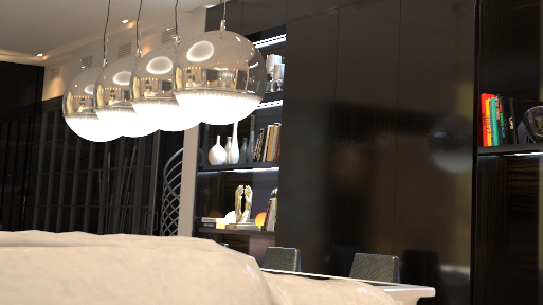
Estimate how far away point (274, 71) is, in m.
6.665
